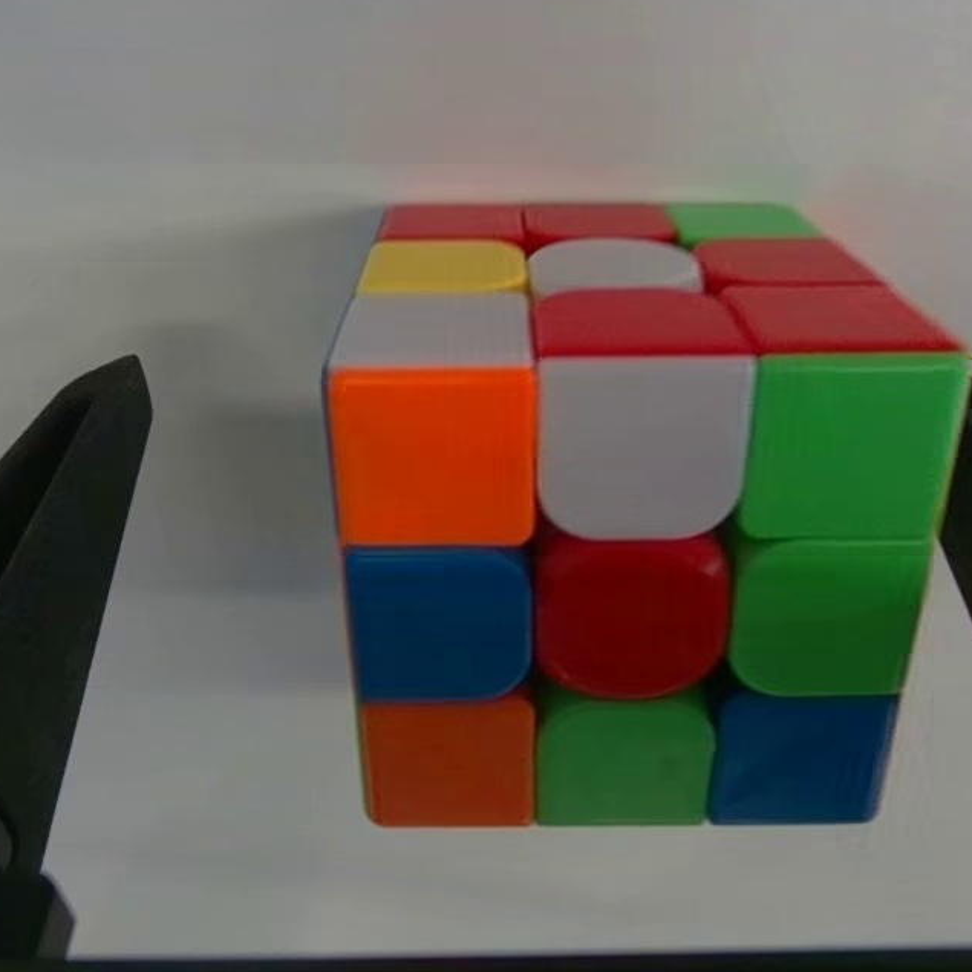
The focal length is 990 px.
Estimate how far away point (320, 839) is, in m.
0.187
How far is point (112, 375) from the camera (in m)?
0.116
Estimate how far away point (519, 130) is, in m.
0.132
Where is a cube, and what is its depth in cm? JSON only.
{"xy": [645, 349], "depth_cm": 8.5}
